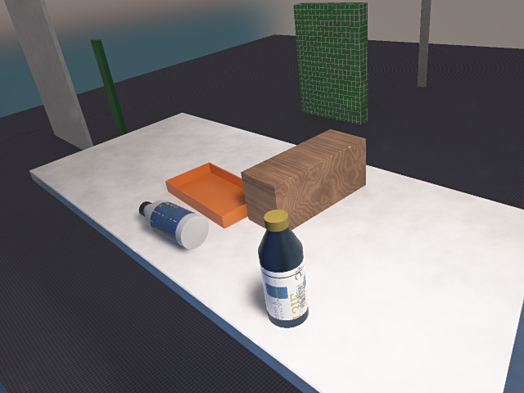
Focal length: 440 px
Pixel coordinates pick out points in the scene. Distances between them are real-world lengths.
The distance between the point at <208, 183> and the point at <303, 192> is 28.3 cm.
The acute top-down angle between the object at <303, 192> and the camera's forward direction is 54 degrees.
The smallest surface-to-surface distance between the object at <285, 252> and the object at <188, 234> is 20.4 cm.
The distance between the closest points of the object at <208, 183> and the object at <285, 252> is 22.5 cm.
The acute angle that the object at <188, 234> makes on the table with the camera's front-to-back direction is 43 degrees.
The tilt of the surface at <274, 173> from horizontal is 0 degrees.
